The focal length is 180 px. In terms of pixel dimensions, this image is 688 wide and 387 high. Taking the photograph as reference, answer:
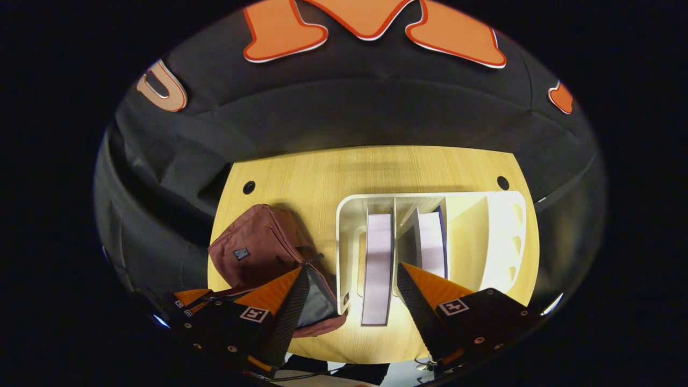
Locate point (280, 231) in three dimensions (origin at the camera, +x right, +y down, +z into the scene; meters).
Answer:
(-0.137, 0.082, 0.340)

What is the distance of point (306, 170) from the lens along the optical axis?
51.9 cm

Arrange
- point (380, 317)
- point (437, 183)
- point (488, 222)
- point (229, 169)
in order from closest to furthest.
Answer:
point (380, 317), point (488, 222), point (437, 183), point (229, 169)

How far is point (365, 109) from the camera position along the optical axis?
28.4cm

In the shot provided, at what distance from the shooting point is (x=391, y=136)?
1.318 ft

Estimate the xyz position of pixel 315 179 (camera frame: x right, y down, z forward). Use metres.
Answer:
(-0.088, -0.062, 0.504)

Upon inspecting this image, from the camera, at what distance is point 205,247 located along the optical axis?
1.930ft

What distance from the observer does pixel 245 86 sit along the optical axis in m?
0.194

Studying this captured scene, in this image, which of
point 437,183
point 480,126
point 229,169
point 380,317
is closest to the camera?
point 380,317

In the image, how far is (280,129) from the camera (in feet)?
1.126

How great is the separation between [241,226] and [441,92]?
536 millimetres

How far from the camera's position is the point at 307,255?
1.217 ft

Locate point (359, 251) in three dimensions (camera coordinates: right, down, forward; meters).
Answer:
(0.036, 0.147, 0.394)

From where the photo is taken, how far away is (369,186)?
46.9 cm

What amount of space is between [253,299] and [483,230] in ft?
1.144

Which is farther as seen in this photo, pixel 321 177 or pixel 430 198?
pixel 321 177

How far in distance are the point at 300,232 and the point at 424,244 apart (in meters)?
0.302

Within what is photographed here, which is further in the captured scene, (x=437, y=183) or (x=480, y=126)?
(x=437, y=183)

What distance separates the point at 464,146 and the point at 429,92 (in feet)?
1.075

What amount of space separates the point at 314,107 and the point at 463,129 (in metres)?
0.361

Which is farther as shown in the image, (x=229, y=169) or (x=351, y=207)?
(x=229, y=169)

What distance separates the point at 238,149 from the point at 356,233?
1.410 ft

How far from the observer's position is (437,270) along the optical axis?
15.1 cm
